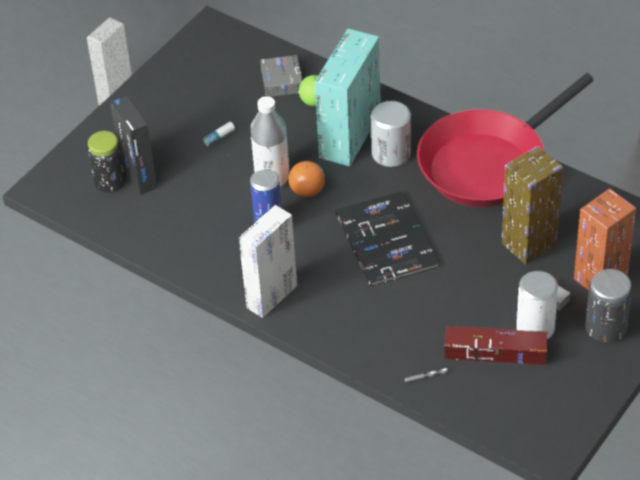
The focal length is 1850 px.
<question>Give me the range from the camera to the box at (604, 237). Measure in meters.</question>
<answer>That's 3.19 m.</answer>
<question>How distant is the jar at (608, 305) from pixel (522, 8) in meters?</question>
<answer>I'd say 2.15 m.</answer>
<question>Which is at less depth: pixel (367, 6) or the jar at (608, 305)?</question>
<answer>Pretty sure it's the jar at (608, 305).</answer>
<question>Distance, the box at (604, 237) to pixel (122, 169) in meters?</question>
<answer>The distance is about 0.93 m.</answer>
<question>How far is pixel (147, 134) away from pixel (367, 6) in meters?</question>
<answer>Best guess: 1.89 m.</answer>
<question>Pixel (522, 8) — depth in meters?</question>
<answer>Pixel (522, 8) sits about 5.17 m away.</answer>
